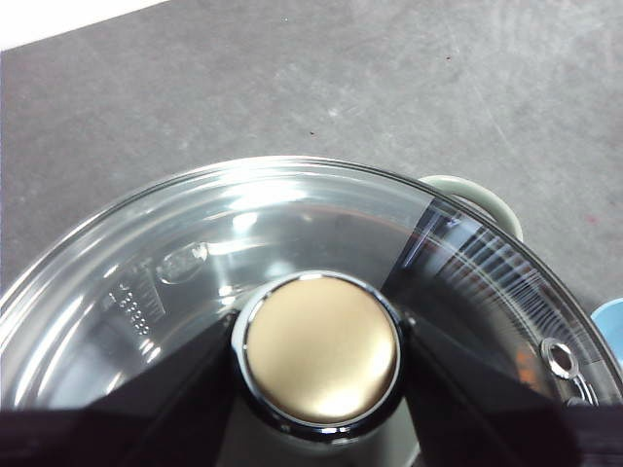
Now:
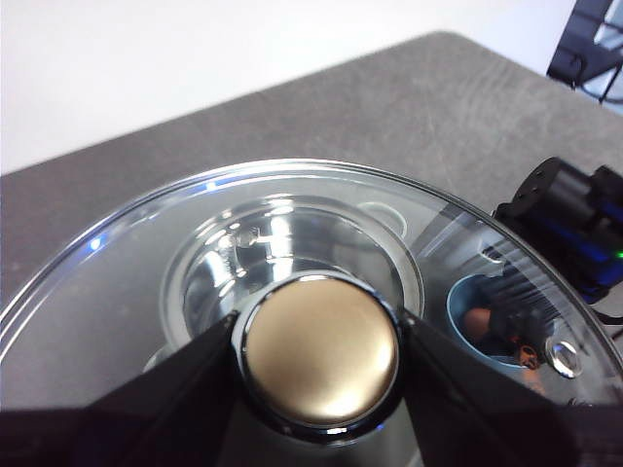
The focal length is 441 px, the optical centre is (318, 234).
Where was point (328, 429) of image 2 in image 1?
moved
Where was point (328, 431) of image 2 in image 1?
moved
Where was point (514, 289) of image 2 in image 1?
moved
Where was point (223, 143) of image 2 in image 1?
[140, 74]
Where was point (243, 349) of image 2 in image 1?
moved
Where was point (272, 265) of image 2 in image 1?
out of view
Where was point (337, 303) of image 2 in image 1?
moved
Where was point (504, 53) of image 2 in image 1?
out of view
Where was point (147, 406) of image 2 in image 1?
on the gripper
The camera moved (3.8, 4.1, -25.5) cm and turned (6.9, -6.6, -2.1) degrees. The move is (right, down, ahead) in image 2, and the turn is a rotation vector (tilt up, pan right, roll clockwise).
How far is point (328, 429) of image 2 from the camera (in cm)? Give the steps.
Same point in image 1: it moved, so can't triangulate
Depth ≈ 9.2 cm
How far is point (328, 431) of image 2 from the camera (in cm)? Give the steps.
Same point in image 1: it moved, so can't triangulate
Depth ≈ 9.2 cm
